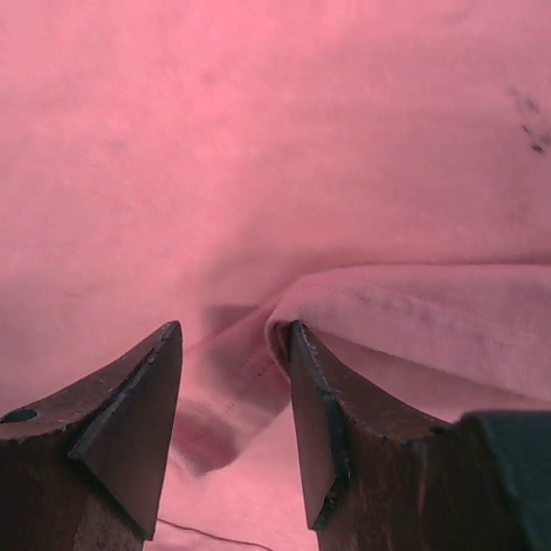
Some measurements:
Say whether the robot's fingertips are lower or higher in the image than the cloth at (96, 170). Lower.
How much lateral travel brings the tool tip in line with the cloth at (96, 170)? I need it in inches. Left by 2.0 in.
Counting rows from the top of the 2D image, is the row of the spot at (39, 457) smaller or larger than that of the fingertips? Larger.
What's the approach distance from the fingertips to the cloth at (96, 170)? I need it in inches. 2.0 in.
